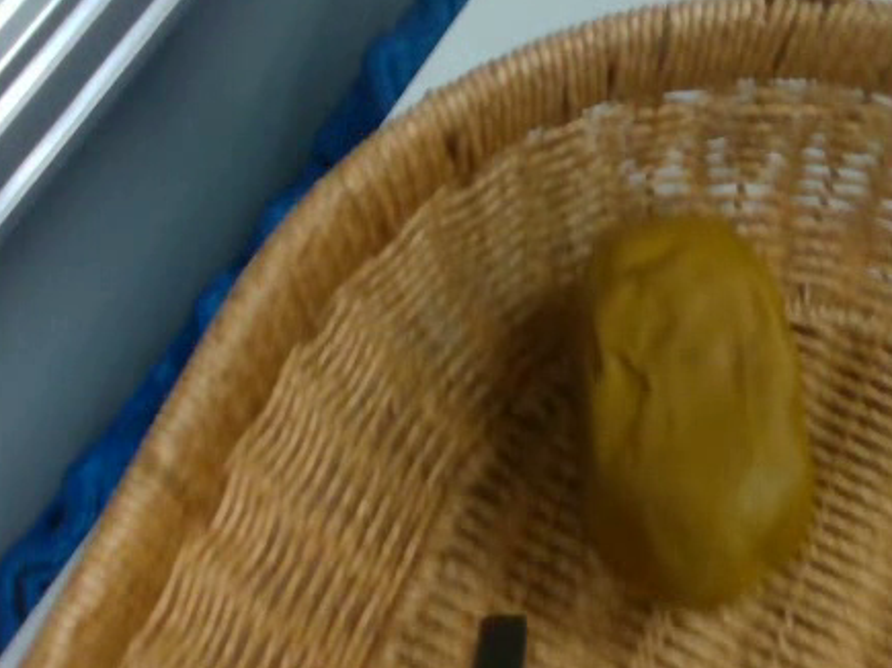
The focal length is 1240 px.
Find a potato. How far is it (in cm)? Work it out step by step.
Position in the image: (694, 412)
Endpoints: (694, 215), (701, 608)
Span in the image = √((701 - 694)² + (608 - 215)²) = 393 px
True span ≈ 9.0 cm
Distance from the camera = focal length · true span / span in the image = 1240 · 9.0 / 393 = 28.4 cm
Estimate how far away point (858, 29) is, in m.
0.282
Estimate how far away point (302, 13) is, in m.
0.638
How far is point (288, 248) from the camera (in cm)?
25.9
